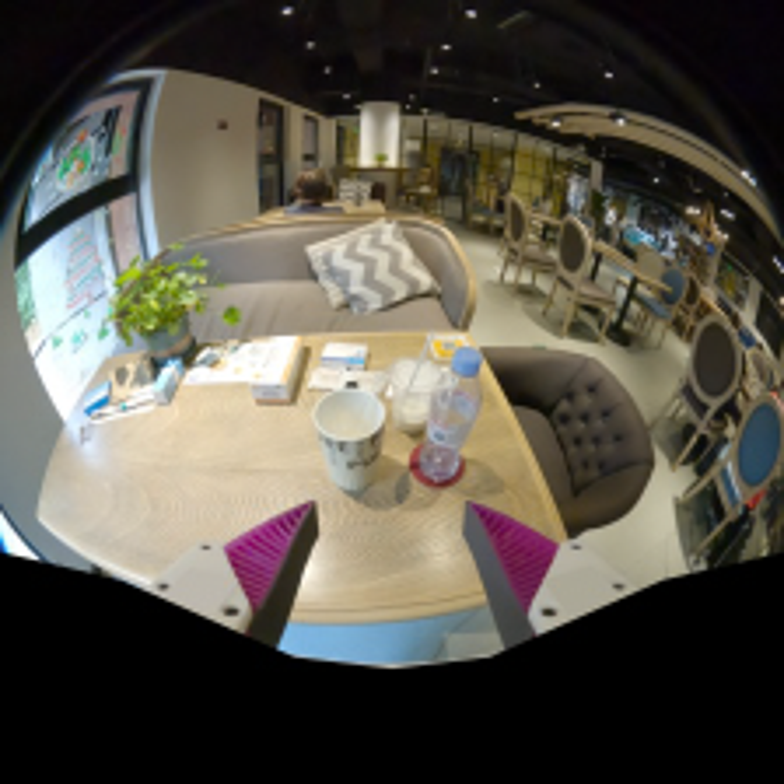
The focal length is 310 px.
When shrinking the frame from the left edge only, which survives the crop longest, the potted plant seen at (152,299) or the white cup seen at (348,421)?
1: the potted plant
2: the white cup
2
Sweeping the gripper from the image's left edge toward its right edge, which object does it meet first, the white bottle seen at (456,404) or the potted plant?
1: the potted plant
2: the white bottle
1
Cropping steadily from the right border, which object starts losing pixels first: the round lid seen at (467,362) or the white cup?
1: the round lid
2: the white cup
1
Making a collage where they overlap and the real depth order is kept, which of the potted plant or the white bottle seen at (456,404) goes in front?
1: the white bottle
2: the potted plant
1
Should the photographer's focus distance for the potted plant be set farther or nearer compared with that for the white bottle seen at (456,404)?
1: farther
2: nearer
1
